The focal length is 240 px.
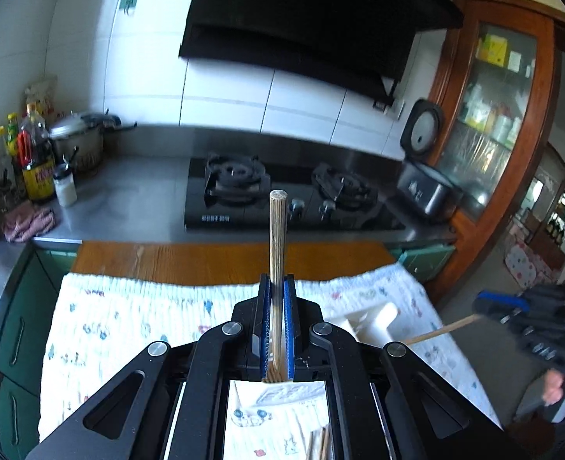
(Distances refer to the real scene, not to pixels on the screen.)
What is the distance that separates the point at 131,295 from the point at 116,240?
0.17 m

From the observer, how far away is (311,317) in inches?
3.60

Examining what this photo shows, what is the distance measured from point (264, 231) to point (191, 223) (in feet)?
0.61

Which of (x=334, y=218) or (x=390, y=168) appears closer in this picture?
(x=334, y=218)

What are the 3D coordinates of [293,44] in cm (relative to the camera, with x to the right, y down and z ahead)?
(4.2, -65.8, 66.8)

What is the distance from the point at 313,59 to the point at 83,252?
93.1cm

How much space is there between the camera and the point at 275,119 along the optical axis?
0.90 metres

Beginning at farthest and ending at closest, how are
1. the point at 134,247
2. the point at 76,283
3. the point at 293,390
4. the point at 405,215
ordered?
the point at 405,215 > the point at 134,247 > the point at 76,283 > the point at 293,390

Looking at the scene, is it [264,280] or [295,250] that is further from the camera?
[295,250]

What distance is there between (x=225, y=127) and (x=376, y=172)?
2.622 feet

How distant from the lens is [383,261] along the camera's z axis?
0.60 meters

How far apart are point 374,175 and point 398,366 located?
4.128ft

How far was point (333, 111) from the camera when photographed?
939 mm

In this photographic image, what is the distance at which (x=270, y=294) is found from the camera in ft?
0.38

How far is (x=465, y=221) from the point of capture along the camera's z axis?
88.9cm

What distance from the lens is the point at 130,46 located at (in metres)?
0.53

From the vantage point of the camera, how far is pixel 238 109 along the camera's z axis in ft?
2.73

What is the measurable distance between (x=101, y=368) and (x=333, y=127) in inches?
44.00

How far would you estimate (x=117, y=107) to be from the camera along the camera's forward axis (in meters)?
0.66

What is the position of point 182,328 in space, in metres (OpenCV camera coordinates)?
(-0.156, 0.156, 0.333)

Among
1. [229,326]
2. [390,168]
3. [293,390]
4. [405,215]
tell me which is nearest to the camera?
[229,326]

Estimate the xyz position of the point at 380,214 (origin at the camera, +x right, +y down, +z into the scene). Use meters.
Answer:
(0.371, -0.054, 0.853)

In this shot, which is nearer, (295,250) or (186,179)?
(295,250)
